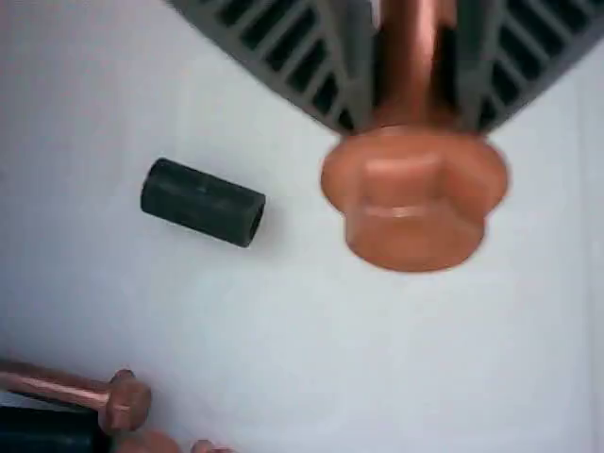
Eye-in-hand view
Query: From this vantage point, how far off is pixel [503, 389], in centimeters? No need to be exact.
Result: About 30 centimeters from the camera.
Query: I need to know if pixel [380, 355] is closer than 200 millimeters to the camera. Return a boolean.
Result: false
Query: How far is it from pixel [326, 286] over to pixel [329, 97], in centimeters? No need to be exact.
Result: approx 22 centimeters
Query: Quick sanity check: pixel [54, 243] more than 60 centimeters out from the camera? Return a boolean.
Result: false
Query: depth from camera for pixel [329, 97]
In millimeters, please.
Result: 74 millimeters, roughly.
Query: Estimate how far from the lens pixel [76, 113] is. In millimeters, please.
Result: I'd say 277 millimeters.
